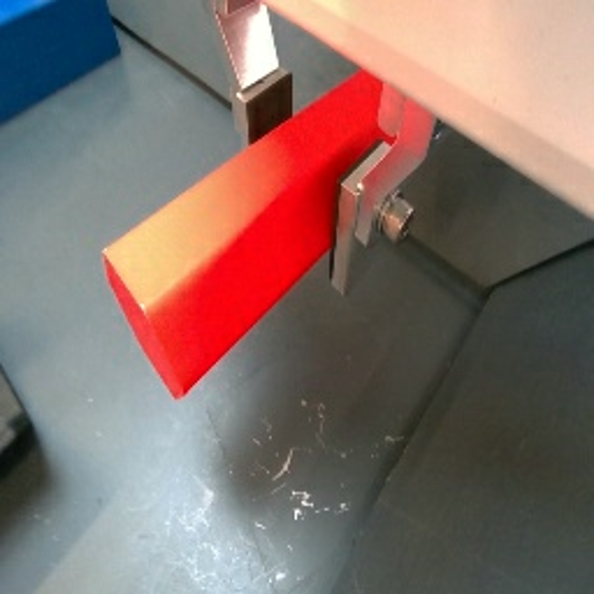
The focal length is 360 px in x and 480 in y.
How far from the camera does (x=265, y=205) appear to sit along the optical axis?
10.0 cm

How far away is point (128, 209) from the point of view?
9.82 inches

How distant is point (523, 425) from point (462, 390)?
0.03 m

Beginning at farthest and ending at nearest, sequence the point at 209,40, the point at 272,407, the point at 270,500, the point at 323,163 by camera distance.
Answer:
the point at 209,40 > the point at 272,407 > the point at 270,500 > the point at 323,163

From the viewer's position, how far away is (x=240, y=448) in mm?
174

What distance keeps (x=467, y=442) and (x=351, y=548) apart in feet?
0.19

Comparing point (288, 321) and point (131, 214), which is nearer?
point (288, 321)

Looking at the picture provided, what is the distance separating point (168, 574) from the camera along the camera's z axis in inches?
5.89

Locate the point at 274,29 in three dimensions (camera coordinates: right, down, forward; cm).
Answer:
(-1.2, -15.1, 27.0)

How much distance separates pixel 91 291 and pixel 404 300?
18.7 centimetres

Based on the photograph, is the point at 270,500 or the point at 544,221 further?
the point at 544,221

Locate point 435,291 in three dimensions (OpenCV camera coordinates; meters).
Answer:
(0.086, -0.003, 0.216)

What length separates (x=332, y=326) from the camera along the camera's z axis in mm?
205

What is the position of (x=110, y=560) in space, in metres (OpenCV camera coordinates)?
(-0.076, 0.084, 0.152)

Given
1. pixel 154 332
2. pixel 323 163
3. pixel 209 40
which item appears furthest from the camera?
pixel 209 40

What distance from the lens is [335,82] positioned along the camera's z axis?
246 mm

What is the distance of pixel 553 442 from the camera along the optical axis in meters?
0.13

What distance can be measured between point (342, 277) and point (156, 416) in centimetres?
11.5

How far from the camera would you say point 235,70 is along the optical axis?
0.13 m

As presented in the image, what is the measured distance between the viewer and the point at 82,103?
311 mm

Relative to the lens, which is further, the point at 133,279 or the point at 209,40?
the point at 209,40

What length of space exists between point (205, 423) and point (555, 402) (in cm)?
15.0

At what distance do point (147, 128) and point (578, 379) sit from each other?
0.993 feet
